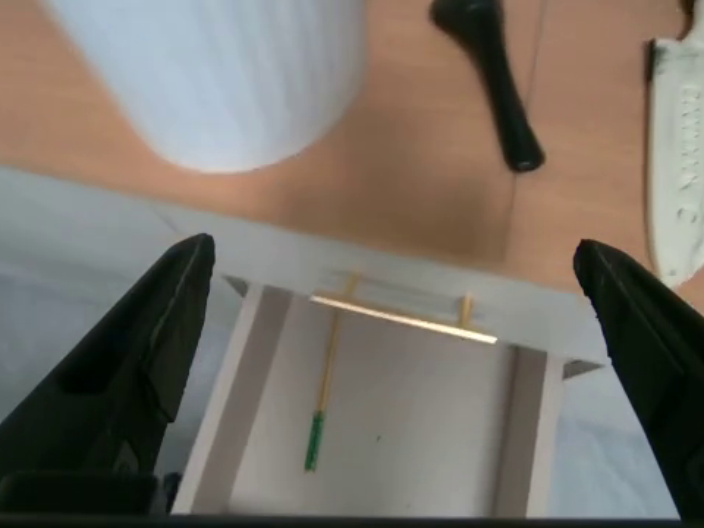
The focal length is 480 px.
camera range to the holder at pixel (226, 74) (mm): 219
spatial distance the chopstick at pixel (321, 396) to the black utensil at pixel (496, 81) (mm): 416
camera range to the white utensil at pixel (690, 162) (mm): 259
